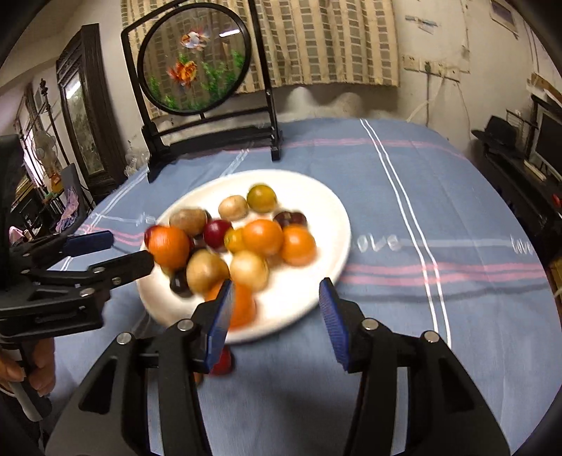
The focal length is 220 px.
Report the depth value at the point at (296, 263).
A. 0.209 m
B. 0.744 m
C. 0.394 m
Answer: A. 0.209 m
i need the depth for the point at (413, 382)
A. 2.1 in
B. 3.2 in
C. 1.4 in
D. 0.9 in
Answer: A. 2.1 in
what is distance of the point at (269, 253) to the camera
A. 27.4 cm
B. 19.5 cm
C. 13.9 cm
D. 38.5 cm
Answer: B. 19.5 cm
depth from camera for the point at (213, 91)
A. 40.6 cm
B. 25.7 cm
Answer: A. 40.6 cm
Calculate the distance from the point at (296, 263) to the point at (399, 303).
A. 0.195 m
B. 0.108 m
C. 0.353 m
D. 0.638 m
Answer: B. 0.108 m
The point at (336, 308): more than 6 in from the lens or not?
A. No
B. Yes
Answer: A. No
